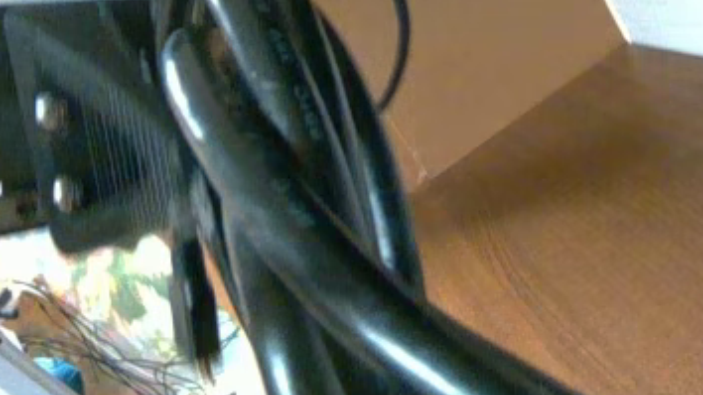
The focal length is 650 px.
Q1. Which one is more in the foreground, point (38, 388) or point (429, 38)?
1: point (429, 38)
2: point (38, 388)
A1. 2

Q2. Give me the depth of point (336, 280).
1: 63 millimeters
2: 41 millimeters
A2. 1

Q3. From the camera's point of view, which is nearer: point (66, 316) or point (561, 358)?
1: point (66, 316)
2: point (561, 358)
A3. 2

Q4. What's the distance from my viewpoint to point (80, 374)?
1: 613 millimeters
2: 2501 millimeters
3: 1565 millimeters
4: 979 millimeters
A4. 2

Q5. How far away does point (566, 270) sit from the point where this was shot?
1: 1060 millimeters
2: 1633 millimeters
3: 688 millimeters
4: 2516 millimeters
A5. 3

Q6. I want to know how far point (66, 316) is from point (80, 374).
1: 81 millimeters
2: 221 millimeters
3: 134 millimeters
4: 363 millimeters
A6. 2

